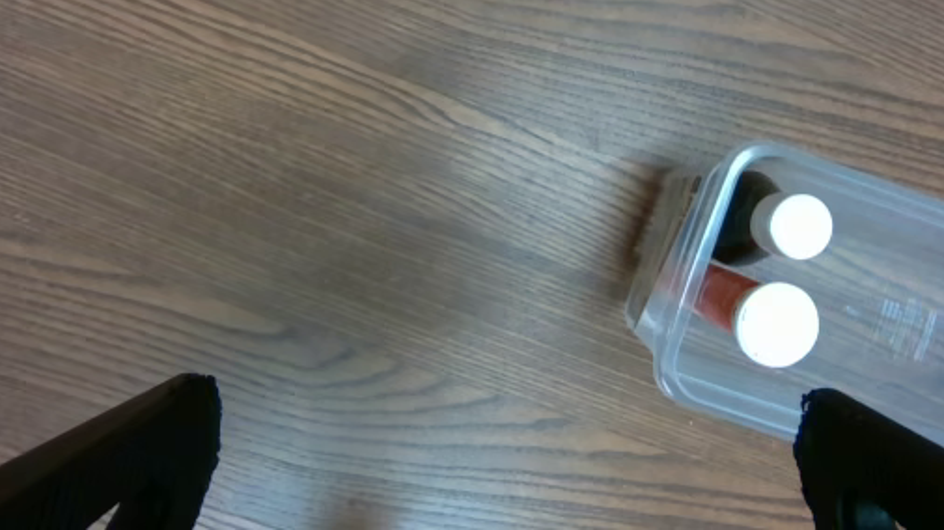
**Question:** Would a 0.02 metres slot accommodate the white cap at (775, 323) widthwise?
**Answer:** no

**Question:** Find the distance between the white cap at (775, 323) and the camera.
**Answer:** It's 241 millimetres away.

